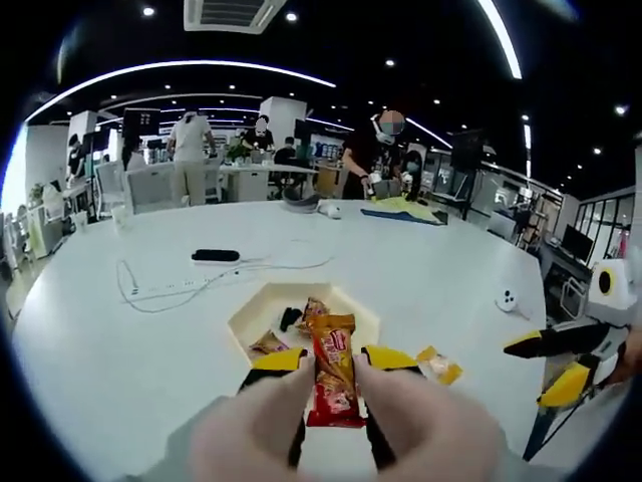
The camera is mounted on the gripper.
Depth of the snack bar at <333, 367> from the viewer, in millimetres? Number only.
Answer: 109
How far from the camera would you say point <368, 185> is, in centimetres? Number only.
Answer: 128.0
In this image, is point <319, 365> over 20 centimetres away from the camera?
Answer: no
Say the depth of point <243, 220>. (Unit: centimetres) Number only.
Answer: 69.8
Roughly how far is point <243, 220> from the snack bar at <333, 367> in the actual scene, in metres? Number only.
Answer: 0.682
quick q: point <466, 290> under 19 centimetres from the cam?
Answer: no
